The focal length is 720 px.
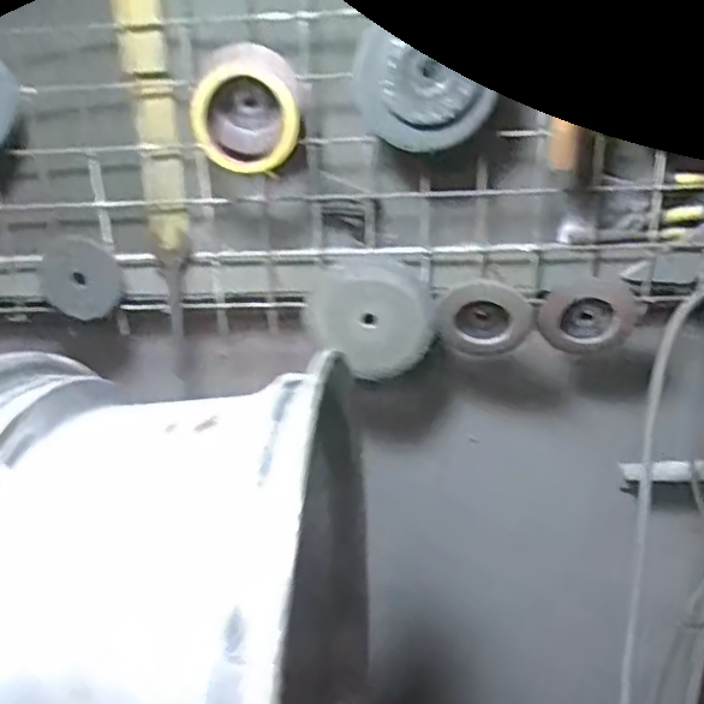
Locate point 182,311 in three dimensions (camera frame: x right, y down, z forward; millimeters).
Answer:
(-179, -42, 755)

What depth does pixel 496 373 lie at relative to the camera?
0.830 m

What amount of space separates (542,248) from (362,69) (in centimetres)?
24.4

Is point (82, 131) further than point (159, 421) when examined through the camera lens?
Yes

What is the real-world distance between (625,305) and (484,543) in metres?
0.369

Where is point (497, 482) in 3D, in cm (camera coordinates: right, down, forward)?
(18.2, 16.2, 89.4)

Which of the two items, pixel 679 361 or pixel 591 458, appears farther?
pixel 591 458

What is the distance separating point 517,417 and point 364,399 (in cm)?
19.4

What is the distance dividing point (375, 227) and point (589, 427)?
36.2cm

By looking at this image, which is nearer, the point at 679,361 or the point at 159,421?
the point at 159,421

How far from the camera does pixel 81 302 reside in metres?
0.772

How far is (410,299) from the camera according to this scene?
725 millimetres

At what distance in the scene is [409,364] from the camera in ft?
2.483

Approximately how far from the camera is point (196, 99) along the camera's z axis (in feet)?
2.143

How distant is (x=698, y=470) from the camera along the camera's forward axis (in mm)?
795

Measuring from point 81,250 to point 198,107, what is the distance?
0.214 meters

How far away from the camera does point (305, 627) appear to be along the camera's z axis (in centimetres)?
66.0

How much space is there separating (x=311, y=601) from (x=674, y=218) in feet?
1.639

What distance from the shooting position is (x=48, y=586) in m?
0.410

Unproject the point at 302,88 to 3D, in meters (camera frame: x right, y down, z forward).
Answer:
(-0.046, -0.245, 0.669)

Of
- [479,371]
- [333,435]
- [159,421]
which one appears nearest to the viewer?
[159,421]

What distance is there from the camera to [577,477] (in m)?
0.883

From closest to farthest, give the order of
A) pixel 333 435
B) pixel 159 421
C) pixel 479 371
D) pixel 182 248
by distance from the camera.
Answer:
pixel 159 421 < pixel 333 435 < pixel 182 248 < pixel 479 371
